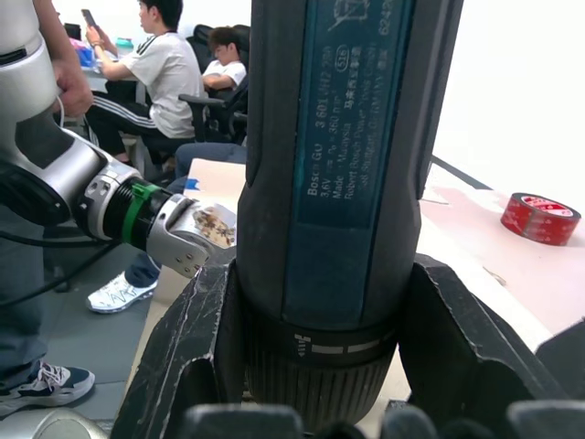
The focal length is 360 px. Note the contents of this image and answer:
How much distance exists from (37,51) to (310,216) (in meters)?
0.27

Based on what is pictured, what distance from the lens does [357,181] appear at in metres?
0.06

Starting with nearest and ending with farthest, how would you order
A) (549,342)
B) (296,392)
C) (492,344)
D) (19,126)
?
(492,344) → (296,392) → (549,342) → (19,126)

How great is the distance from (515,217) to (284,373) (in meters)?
0.64

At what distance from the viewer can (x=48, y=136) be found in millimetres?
262

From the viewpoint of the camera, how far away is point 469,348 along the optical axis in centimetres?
5.8

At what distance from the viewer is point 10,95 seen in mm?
228

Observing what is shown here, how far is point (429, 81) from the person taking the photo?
0.192 ft

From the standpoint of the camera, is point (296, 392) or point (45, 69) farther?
point (45, 69)

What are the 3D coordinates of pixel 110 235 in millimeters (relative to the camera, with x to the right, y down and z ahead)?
(-149, 15, 287)

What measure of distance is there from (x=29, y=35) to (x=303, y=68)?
25.4 centimetres

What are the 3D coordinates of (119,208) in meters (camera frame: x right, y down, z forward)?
(-0.138, -0.007, 0.280)

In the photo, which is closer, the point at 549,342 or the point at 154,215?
the point at 549,342

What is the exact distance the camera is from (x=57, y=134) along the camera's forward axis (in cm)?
26.9

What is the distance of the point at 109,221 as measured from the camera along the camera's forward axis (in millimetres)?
281

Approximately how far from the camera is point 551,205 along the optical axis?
0.61m

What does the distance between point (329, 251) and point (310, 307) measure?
1.2 centimetres

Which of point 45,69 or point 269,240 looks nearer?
point 269,240

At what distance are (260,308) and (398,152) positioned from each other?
0.131 ft

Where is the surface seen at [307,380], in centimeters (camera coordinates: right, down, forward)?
(0.3, 3.5, 7.7)

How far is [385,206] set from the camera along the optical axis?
6.2cm

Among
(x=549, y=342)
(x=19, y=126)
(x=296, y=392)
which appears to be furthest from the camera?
(x=19, y=126)
